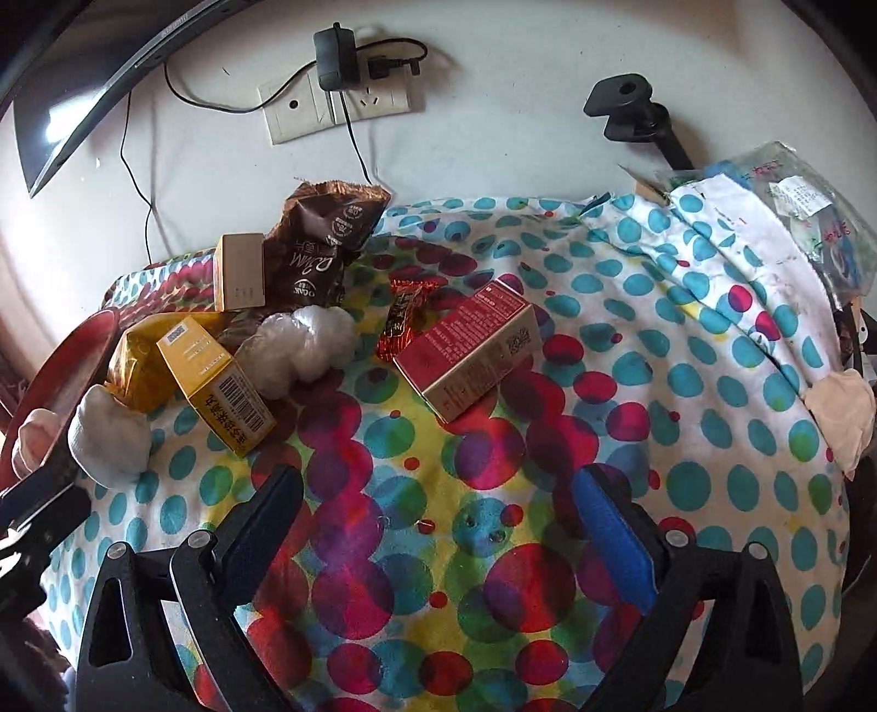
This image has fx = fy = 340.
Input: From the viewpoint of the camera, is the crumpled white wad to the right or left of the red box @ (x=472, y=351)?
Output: Left.
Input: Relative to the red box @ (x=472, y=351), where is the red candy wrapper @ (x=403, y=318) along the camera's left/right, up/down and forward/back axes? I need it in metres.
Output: Left: 0.033 m / up: 0.021 m / forward: 0.047 m.
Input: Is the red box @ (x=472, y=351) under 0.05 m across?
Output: Yes.
